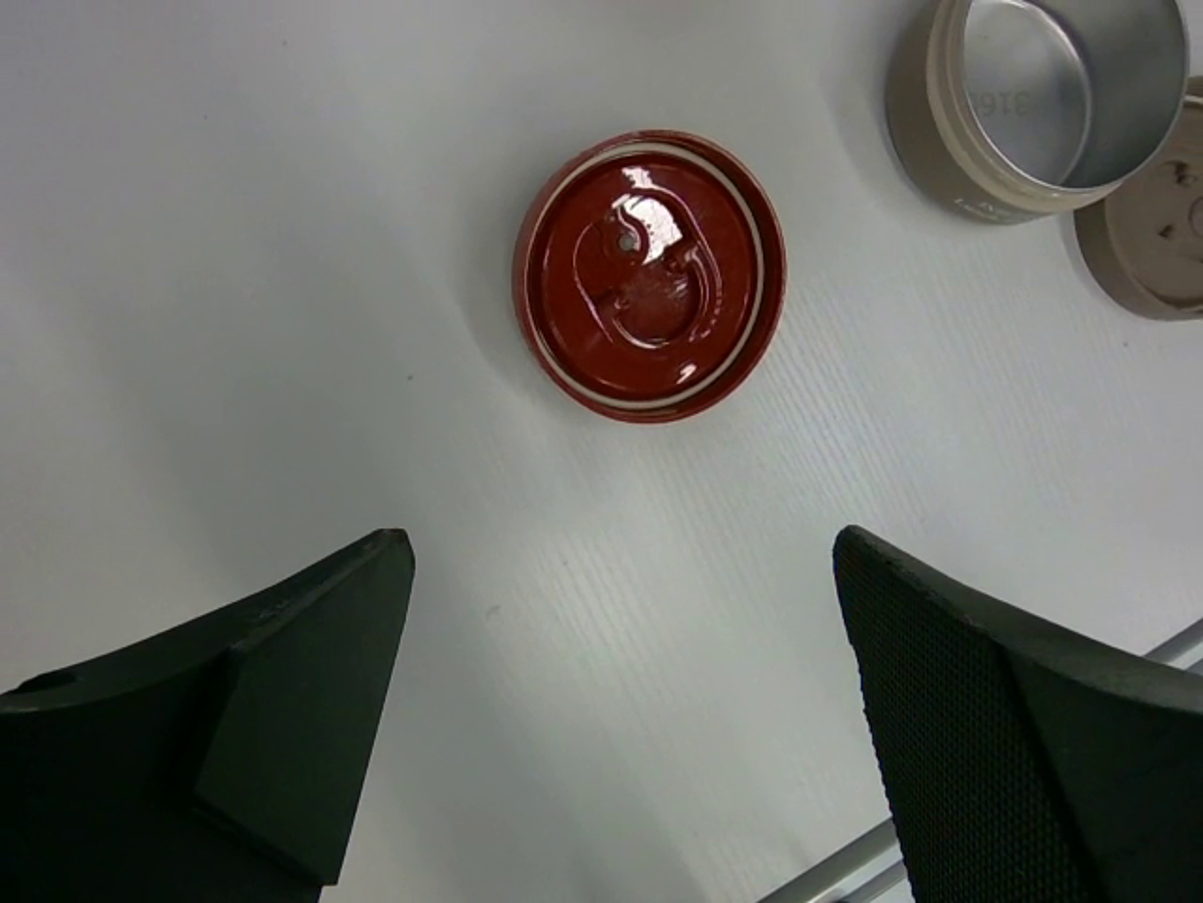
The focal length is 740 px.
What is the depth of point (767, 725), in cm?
35.2
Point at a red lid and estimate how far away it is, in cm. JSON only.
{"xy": [649, 264], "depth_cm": 30.6}
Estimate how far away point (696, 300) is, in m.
0.315
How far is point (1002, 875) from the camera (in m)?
0.084
